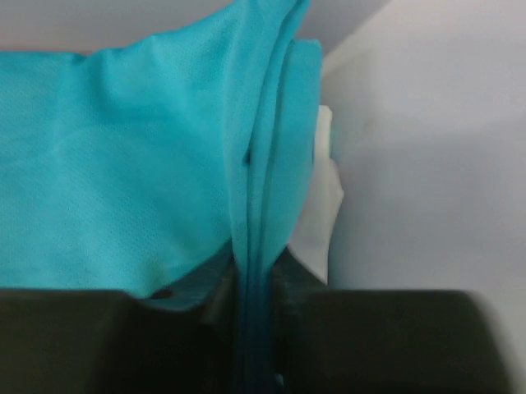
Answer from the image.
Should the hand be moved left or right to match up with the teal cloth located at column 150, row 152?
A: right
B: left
B
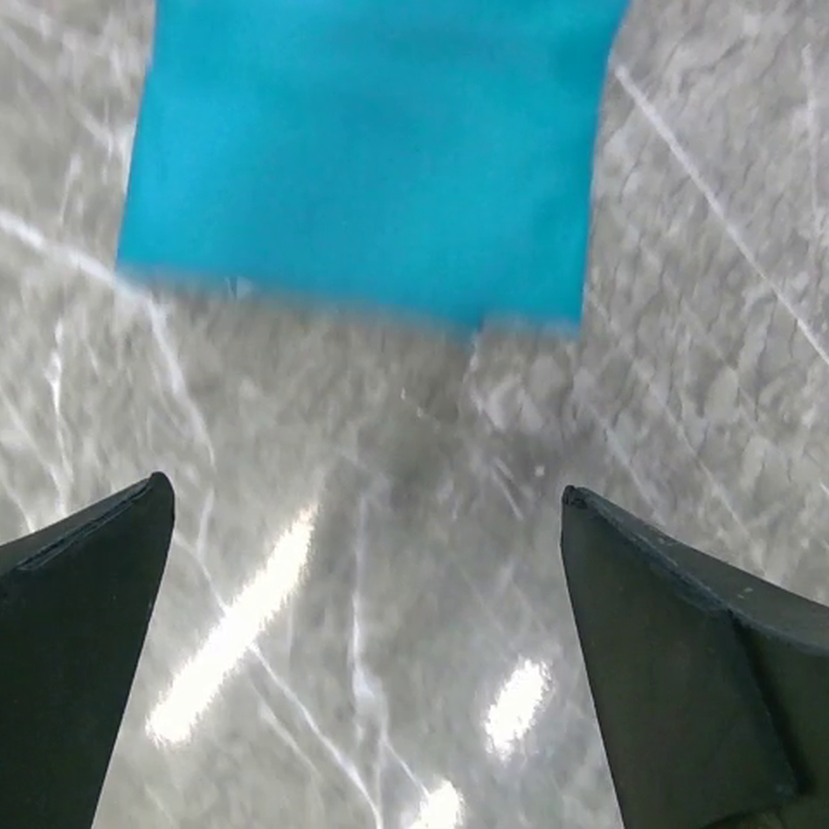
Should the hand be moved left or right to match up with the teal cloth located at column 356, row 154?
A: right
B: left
B
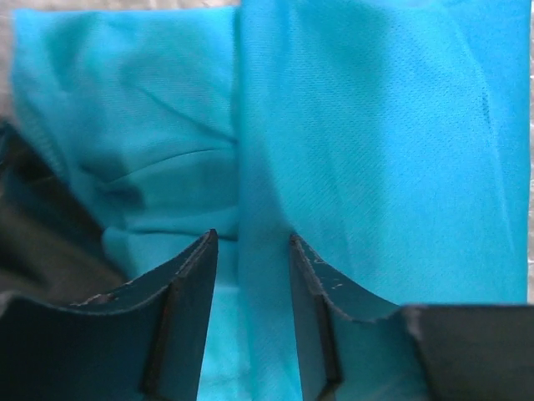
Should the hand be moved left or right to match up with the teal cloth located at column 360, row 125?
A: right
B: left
A
